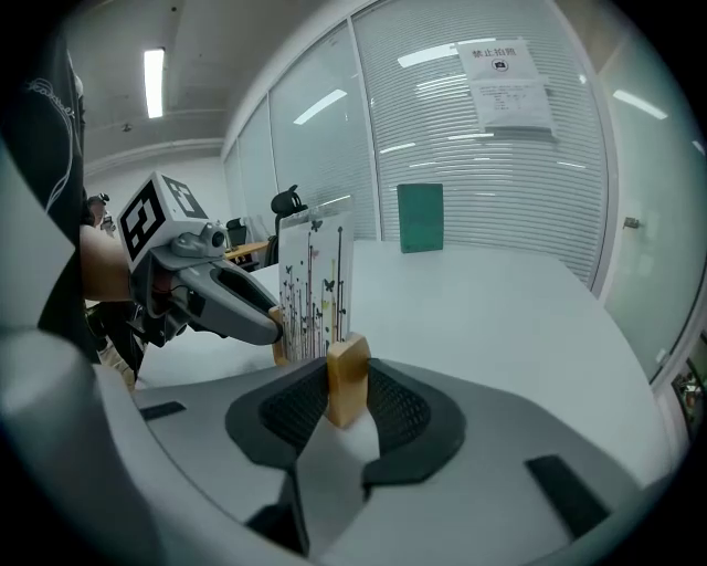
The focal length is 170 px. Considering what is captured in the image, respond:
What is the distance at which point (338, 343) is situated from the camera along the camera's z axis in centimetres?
10.0

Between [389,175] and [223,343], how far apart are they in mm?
938

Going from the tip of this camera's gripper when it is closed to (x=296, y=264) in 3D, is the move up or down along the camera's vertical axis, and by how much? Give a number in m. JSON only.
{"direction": "up", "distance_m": 0.064}

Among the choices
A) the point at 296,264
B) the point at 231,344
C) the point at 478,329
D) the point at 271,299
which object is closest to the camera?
the point at 296,264

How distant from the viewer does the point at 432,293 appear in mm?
314

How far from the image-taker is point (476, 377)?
0.138m

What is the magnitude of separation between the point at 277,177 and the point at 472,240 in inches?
65.50

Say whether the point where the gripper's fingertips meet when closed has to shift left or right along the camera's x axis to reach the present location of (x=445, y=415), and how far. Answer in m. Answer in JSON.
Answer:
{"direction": "right", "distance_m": 0.038}

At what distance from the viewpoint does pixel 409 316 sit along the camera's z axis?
259 mm

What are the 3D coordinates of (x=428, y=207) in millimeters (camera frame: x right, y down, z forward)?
(283, -267, 552)

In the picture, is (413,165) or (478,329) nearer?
(478,329)

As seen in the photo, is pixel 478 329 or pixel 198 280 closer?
pixel 198 280

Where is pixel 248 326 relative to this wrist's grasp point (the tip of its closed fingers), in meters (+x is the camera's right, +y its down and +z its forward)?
(-0.078, -0.014, 0.017)

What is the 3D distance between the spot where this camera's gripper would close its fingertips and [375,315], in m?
0.177

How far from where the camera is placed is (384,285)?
1.245 ft

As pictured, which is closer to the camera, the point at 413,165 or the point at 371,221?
the point at 413,165

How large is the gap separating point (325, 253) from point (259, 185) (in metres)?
2.201

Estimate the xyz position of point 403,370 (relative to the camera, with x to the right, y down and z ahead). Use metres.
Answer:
(0.027, 0.047, 0.077)

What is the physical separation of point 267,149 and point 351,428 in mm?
2086

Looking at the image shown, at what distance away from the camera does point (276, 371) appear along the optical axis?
3.22 inches

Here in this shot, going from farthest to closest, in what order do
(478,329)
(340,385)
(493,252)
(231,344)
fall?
(493,252), (231,344), (478,329), (340,385)

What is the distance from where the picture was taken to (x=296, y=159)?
3.768ft

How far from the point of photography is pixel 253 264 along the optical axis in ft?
4.234

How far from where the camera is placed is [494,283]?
0.304 metres

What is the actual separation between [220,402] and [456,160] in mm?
894

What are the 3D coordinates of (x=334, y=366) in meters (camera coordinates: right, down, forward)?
(-0.010, 0.054, 0.097)

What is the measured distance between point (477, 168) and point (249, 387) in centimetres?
87.3
